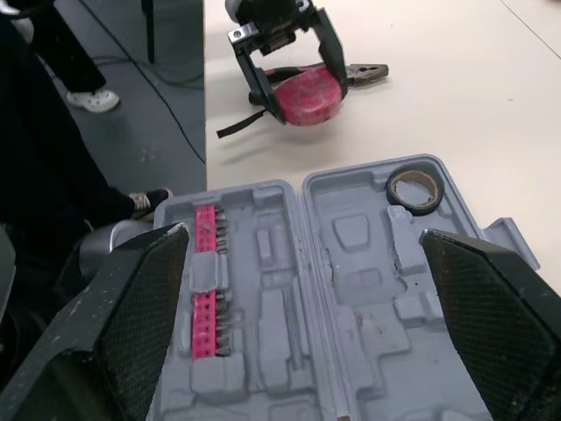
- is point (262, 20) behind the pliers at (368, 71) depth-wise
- No
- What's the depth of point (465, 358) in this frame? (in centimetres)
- Its depth is about 8.0 centimetres.
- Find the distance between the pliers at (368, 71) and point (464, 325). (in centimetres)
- My estimate is 34.1 centimetres.
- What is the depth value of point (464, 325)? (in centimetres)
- Its depth is about 8.0 centimetres.
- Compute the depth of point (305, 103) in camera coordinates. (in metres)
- Depth: 0.289 metres.
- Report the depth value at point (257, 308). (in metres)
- That's 0.248 metres.
